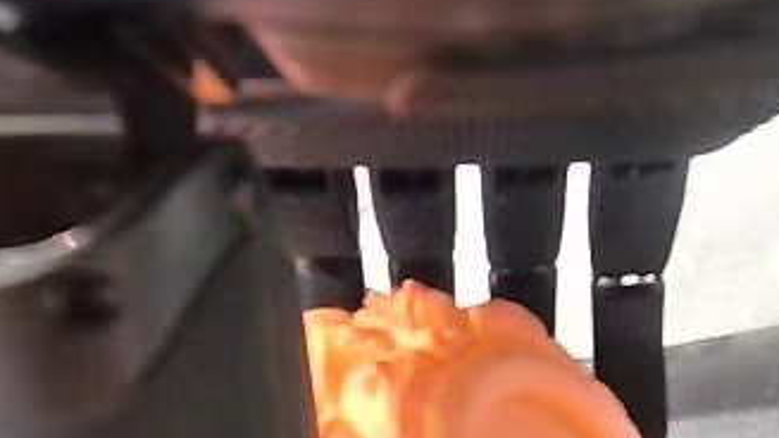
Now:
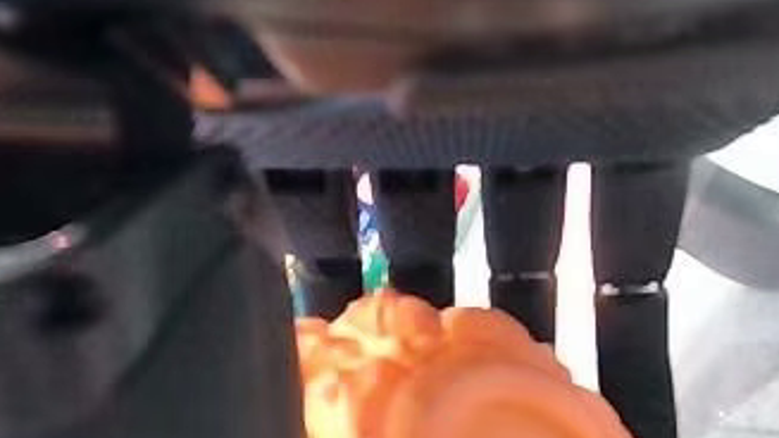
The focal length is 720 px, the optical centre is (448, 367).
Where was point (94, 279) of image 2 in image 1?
on the gripper
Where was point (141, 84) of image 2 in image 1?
on the gripper
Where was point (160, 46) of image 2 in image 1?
on the gripper
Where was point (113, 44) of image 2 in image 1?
on the gripper
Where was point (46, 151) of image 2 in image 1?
on the gripper
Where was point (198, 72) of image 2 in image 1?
on the gripper
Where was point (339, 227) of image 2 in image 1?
on the gripper
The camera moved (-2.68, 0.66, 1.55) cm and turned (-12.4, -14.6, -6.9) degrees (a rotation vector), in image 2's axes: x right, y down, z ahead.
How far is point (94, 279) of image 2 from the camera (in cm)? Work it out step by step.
In image 1: it moves with the camera, so can't triangulate
Estimated depth: about 3.9 cm
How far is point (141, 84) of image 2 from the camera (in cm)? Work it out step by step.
In image 1: it moves with the camera, so can't triangulate
Estimated depth: about 4.8 cm
